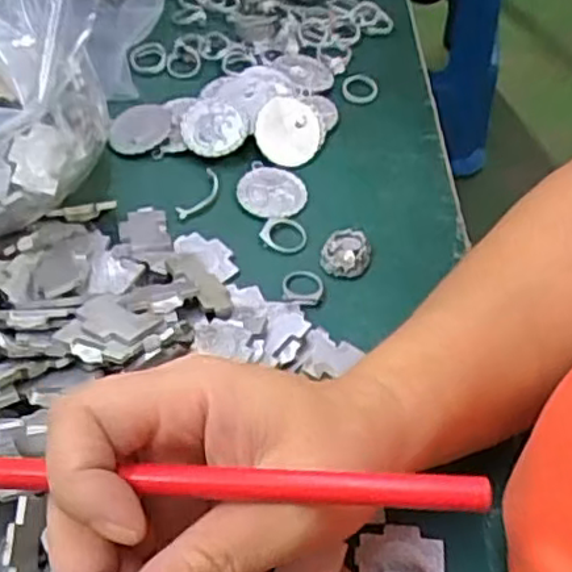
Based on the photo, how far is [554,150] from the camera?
1522 mm

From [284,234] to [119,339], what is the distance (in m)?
0.125

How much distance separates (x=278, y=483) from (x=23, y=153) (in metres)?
0.233

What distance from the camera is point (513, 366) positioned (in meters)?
0.289

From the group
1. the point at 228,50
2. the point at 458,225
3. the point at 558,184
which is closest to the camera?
the point at 558,184

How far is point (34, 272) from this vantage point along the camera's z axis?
372 mm

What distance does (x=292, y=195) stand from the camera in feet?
1.397

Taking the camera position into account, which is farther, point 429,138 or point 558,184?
point 429,138

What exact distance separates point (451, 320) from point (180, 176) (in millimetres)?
202

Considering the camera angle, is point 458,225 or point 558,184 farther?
point 458,225

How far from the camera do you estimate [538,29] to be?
1567mm

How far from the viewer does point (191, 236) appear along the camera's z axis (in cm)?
40.7

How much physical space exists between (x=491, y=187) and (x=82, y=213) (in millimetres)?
1197

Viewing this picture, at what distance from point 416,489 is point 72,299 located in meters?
0.201

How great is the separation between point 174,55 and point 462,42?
0.796m

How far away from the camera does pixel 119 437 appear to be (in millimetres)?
202

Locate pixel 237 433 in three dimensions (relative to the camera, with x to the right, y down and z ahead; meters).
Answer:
(-0.014, 0.042, 0.215)

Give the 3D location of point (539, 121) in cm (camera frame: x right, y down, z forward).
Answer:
(48.3, -30.5, 150.3)

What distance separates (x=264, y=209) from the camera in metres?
0.420

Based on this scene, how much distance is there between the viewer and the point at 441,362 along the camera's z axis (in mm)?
273

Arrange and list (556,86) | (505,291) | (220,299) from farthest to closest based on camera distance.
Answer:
(556,86), (220,299), (505,291)

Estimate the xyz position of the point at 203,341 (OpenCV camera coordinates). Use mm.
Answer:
(-36, 25, 341)

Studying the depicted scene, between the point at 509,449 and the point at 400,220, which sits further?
the point at 400,220
